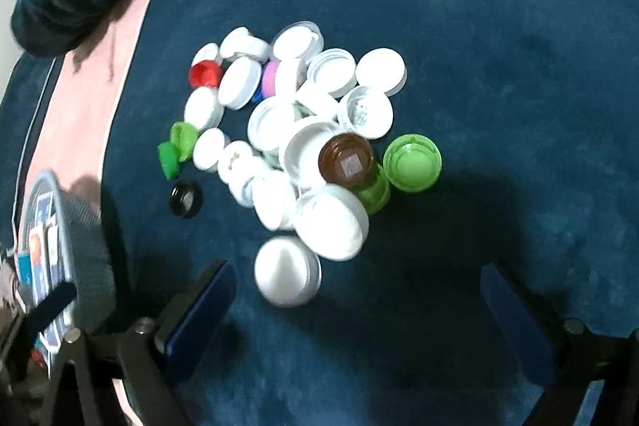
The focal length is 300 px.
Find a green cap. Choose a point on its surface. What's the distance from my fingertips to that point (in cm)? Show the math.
Where the fingertips would meet: at (358, 265), depth ≈ 12.9 cm
Green cap: at (411, 158), depth ≈ 15.1 cm
Forward = object depth − fingertip depth = 15.1 − 12.9 = 2.2 cm
Right of the fingertips ≈ 2.8 cm
Down from the fingertips ≈ -5.0 cm
Total distance = √(forward² + right² + down²) = √(2.2² + 2.8² + (-5.0)²) = 6.1 cm
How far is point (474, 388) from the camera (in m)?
0.122
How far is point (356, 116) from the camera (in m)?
0.157
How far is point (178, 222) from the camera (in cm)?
20.2
